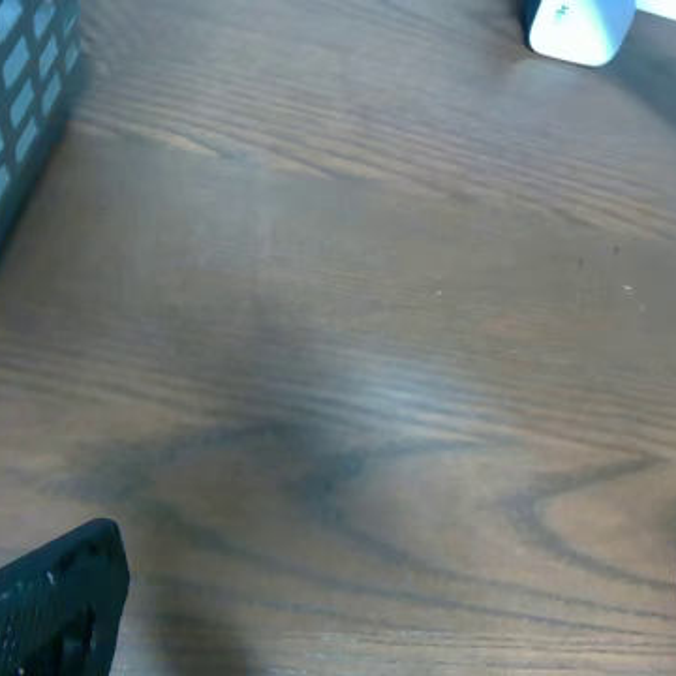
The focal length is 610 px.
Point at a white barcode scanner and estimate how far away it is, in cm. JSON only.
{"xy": [577, 29], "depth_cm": 53.2}
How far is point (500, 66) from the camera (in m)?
0.532
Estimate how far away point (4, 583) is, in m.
0.073
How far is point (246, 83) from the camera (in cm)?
43.5
